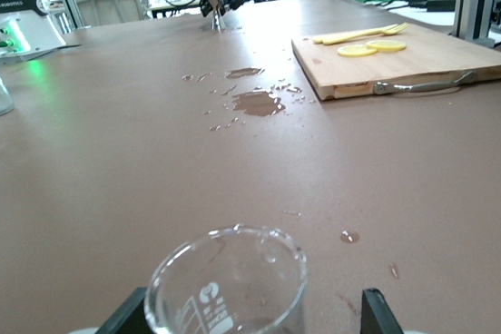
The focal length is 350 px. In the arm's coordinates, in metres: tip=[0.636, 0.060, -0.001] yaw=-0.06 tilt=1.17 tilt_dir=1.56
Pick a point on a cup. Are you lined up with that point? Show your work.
Cup: at (230, 303)
Going straight down, the gripper lands at: (261, 296)
Gap right in the picture: about -0.015 m
Gap up in the picture: about -0.005 m
Picture right, in the arm's axes = (cos(yaw), sin(yaw)) = (cos(-0.06), sin(-0.06)) = (0.998, -0.060)
Picture up, in the arm's axes = (-sin(yaw), cos(yaw)) = (0.060, 0.998)
Move = gap right * picture right + gap up * picture up = -0.015 * (0.998, -0.060) + (-0.005) * (0.060, 0.998) = (-0.015, -0.004) m
New position = tip + move = (0.636, 0.060) + (-0.015, -0.004) = (0.621, 0.056) m
Distance to move = sqrt((-0.015)^2 + (-0.004)^2) = 0.016 m
Lined up (within 0.02 m)? 0.016 < 0.02, so yes
